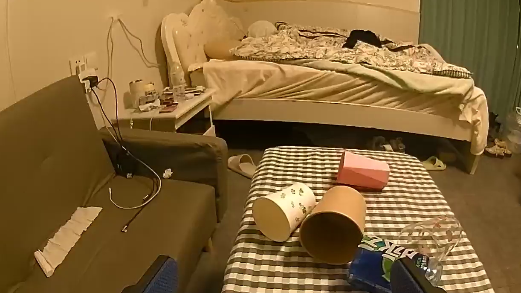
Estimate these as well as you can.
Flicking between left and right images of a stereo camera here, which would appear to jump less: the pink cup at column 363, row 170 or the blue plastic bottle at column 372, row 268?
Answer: the pink cup
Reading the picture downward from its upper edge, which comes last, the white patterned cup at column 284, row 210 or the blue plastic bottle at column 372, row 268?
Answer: the blue plastic bottle
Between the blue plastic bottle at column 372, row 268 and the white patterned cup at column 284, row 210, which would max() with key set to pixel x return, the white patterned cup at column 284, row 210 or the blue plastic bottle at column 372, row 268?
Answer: the blue plastic bottle
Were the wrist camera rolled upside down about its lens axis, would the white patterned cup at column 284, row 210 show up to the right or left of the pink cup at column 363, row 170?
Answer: right
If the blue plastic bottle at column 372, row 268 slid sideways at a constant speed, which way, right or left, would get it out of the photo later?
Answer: left
